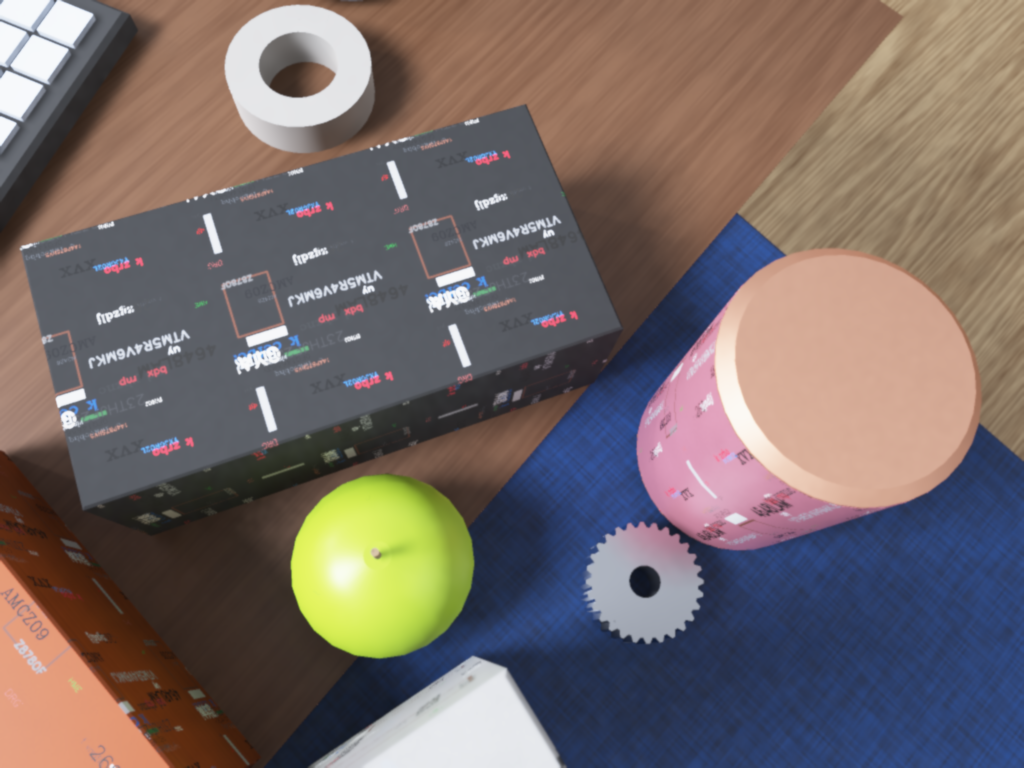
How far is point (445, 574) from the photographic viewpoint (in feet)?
0.869

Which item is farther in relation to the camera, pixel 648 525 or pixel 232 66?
pixel 232 66

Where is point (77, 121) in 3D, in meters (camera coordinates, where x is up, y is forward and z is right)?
(0.109, 0.355, -0.180)

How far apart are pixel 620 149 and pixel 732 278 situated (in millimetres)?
74

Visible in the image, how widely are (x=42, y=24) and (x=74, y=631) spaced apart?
9.99 inches

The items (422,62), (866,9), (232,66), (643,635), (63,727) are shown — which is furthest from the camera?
(866,9)

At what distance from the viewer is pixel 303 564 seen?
0.870 ft

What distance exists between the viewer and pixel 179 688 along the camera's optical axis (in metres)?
0.271

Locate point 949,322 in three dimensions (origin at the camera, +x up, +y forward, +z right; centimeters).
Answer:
(1.7, 23.5, 12.0)

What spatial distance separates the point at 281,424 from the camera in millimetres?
261

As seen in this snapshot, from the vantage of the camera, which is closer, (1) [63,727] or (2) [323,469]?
(1) [63,727]

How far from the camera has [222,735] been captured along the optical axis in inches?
10.66

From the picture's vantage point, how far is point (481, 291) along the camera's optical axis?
0.914ft

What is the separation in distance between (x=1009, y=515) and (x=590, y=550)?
167mm

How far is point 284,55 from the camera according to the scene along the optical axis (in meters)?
0.363

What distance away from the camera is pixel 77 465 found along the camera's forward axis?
0.831 feet

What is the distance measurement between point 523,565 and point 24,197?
245 millimetres
